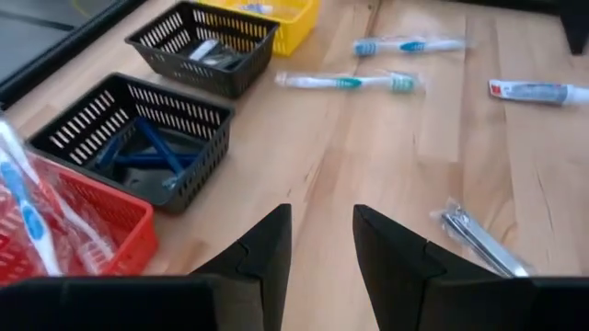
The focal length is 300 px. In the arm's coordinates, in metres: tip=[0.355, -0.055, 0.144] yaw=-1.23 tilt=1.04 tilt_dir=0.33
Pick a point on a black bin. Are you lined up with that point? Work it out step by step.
Black bin: at (198, 114)
Going straight down, the gripper lands at: (306, 319)
Offset right in the image ≈ -0.108 m
Offset up in the image ≈ 0.177 m
Image right, in the arm's axes = (cos(yaw), sin(yaw)) = (cos(-1.23), sin(-1.23)) = (0.334, -0.942)
Image up, in the arm's axes = (-sin(yaw), cos(yaw)) = (0.942, 0.334)
Move = offset right × image right + offset up × image up = -0.108 × (0.334, -0.942) + 0.177 × (0.942, 0.334) = (0.131, 0.161) m
Target = tip + move = (0.355, -0.055) + (0.131, 0.161) = (0.486, 0.106) m
Distance to move = √(0.131² + 0.161²) = 0.208 m
Lined up (within 0.02 m)? 0.208 ≥ 0.02, so no
